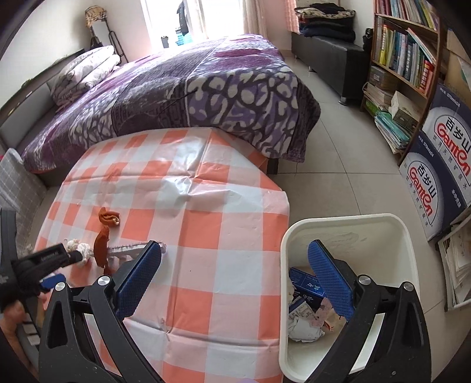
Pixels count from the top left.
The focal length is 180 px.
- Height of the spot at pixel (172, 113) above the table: 1.9 cm.
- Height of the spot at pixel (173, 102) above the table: 4.5 cm.
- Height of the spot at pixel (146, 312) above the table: 0.0 cm.
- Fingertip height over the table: 9.5 cm.
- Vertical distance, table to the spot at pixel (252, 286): 0.0 cm.
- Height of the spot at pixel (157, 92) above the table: 7.4 cm.
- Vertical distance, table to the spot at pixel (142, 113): 3.6 cm.
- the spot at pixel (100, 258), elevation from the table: 2.9 cm.
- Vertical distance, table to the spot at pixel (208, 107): 2.0 cm.
